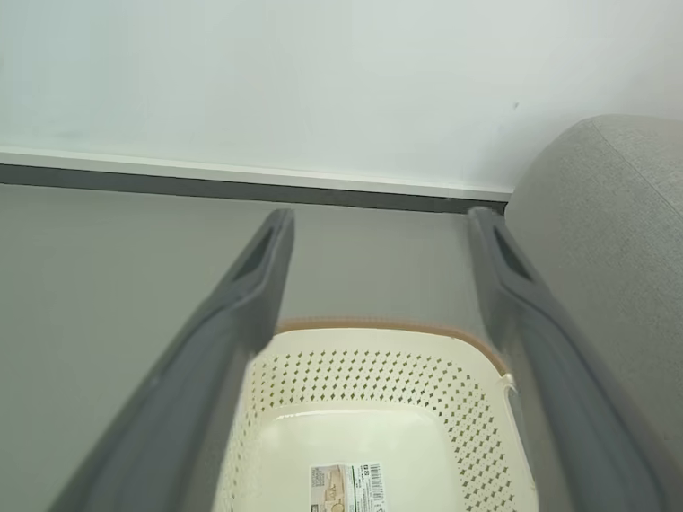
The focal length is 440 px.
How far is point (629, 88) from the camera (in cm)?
76.8
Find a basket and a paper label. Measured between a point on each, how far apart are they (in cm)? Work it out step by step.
Basket: pixel (374, 429), depth ≈ 54.4 cm
Paper label: pixel (346, 486), depth ≈ 49.6 cm
Gap in the image plane ≈ 5.3 cm
Depth gap = 54.4 − 49.6 = 4.8 cm
Distance = √(gap in the image plane² + depth gap²) = √(5.3² + 4.8²) = 7.2 cm
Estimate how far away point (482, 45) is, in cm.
66.3
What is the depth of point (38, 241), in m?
0.604
